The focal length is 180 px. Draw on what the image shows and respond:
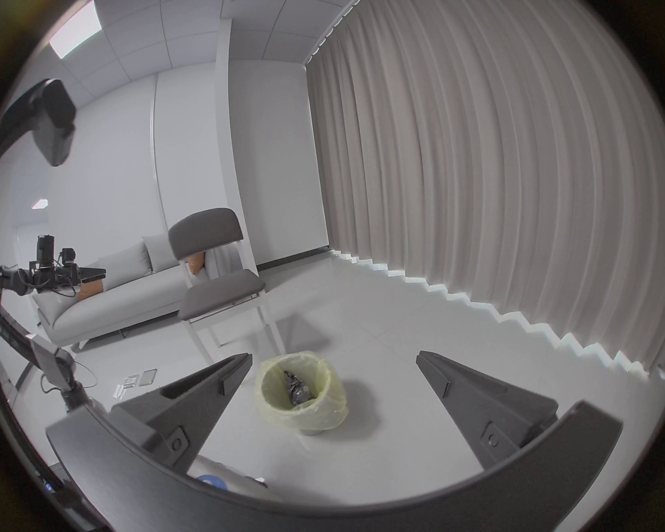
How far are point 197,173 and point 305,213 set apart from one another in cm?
141.1

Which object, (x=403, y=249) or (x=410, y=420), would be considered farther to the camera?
(x=403, y=249)

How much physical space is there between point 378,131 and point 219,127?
131.3cm

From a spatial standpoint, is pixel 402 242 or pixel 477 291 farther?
pixel 402 242

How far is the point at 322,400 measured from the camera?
0.42m

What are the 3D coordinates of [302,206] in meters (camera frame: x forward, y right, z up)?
(2.334, -0.398, 0.807)

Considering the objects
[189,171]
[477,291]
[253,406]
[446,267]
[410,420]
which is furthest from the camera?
[189,171]

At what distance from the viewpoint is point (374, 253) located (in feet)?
5.99

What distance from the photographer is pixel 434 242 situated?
3.889 feet

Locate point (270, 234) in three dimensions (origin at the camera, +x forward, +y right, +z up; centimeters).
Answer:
(221.9, -79.7, 41.5)

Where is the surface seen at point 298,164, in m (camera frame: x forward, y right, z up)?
(2.173, -0.453, 1.351)

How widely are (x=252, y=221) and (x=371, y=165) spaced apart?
1511 millimetres

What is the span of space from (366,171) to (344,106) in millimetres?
784

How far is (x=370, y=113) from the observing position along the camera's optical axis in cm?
130.7

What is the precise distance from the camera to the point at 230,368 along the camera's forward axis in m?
0.07

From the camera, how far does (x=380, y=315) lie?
112.0 centimetres

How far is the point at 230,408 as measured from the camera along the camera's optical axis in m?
0.59

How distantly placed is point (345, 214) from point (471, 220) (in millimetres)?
1390

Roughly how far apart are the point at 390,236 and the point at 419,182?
53.0 cm

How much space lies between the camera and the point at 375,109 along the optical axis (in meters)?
1.18

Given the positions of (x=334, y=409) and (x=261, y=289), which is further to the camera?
(x=261, y=289)

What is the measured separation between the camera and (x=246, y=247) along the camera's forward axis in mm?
1460

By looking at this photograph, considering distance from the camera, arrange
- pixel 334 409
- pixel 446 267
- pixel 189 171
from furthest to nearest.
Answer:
pixel 189 171 > pixel 446 267 > pixel 334 409
